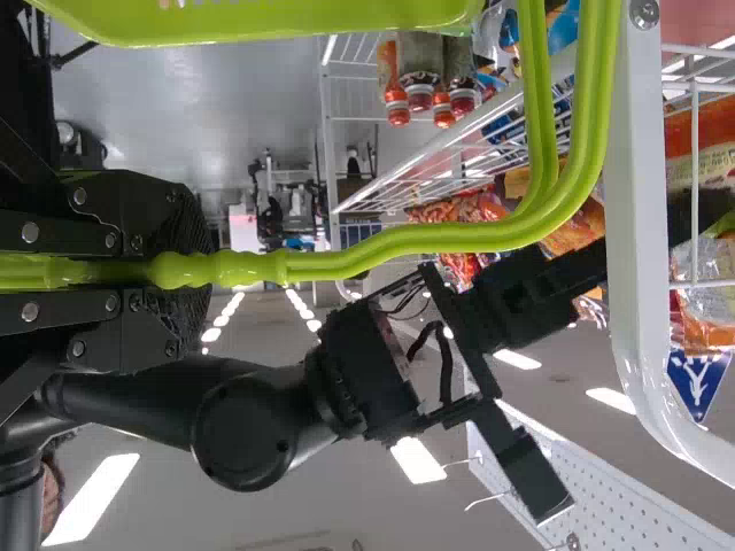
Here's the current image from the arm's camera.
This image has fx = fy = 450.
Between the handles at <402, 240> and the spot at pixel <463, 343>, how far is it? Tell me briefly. ~151 mm
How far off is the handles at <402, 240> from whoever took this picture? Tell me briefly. It's about 160 mm away.
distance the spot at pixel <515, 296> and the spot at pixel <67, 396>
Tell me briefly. Around 337 mm, point to point.
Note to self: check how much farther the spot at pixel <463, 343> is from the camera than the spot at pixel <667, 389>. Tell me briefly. Around 76 mm, I think.
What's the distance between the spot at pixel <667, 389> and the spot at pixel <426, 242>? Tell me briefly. roughly 152 mm
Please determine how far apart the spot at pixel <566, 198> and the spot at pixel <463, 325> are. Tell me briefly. The distance is about 157 mm.
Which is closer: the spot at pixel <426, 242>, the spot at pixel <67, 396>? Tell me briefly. I'd say the spot at pixel <426, 242>.
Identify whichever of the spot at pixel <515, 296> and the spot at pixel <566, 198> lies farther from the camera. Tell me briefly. The spot at pixel <515, 296> sits farther back.
